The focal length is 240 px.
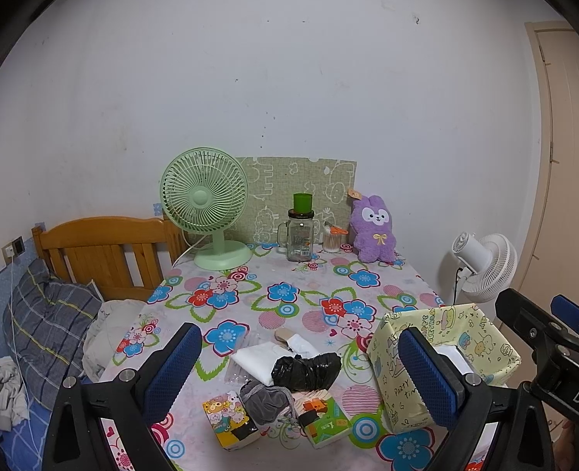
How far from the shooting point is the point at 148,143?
0.654m

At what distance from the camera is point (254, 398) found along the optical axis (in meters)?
0.243

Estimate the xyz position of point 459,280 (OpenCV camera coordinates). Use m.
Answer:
(0.637, 0.156, 0.717)

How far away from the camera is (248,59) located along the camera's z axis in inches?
23.06

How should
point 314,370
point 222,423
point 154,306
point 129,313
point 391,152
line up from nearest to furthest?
point 222,423 < point 314,370 < point 154,306 < point 129,313 < point 391,152

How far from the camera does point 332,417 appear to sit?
0.731 feet

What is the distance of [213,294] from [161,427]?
0.332m

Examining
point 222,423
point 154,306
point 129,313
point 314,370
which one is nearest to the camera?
point 222,423

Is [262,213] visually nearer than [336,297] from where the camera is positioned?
No

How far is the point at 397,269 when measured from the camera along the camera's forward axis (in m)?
0.636

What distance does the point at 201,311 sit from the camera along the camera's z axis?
17.91 inches

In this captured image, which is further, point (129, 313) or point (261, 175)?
point (261, 175)

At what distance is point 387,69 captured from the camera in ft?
1.985

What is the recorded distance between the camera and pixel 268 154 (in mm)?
704

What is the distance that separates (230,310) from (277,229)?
375mm

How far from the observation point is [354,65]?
0.603 m

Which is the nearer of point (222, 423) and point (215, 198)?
point (222, 423)

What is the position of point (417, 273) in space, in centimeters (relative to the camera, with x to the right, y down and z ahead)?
(36.5, 10.4, 60.7)

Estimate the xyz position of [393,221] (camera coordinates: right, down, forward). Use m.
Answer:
(0.368, -0.056, 0.793)

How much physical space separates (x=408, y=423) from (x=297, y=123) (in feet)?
2.456

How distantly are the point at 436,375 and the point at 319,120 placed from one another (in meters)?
0.730

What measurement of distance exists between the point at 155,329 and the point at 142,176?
0.543 meters

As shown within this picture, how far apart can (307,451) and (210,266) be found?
519mm
